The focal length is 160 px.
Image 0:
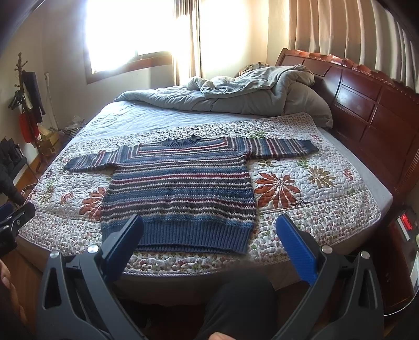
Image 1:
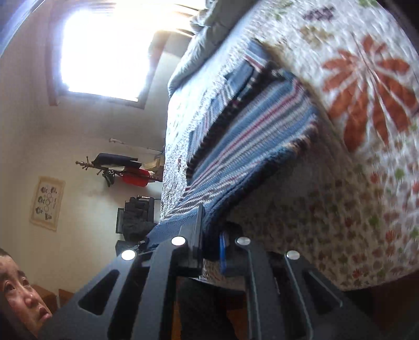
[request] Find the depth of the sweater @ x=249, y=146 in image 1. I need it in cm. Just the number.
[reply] 32.1
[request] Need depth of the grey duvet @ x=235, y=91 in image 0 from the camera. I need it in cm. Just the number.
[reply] 96.5
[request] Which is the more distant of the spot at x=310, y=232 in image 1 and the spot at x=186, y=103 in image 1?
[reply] spot at x=186, y=103 in image 1
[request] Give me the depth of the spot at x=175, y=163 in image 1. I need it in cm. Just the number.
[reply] 94.9
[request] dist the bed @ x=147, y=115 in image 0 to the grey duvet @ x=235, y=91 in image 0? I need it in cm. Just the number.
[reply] 69.9
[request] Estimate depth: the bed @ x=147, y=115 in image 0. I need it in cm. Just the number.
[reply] 114.4
